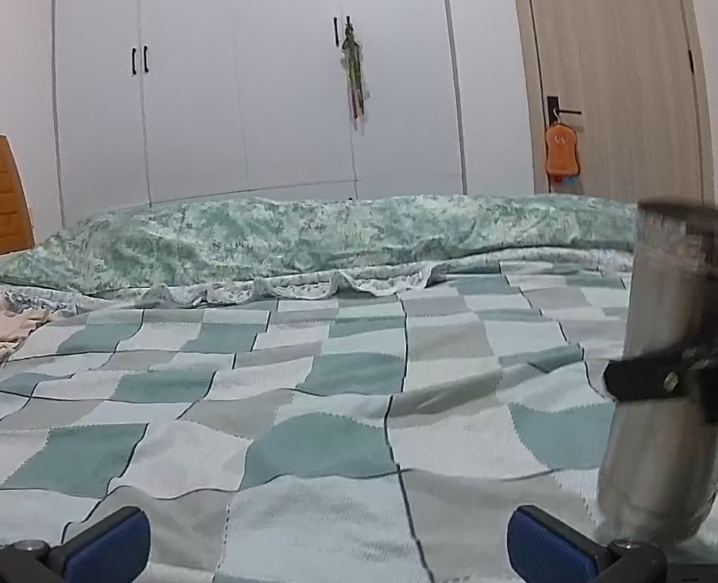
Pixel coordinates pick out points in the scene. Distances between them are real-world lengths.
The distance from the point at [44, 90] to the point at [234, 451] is 8 feet.
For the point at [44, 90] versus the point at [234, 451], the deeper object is the point at [44, 90].
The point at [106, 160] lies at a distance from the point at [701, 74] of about 9 feet.
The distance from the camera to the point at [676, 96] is 7 feet.
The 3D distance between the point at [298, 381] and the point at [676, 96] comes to 8 feet.
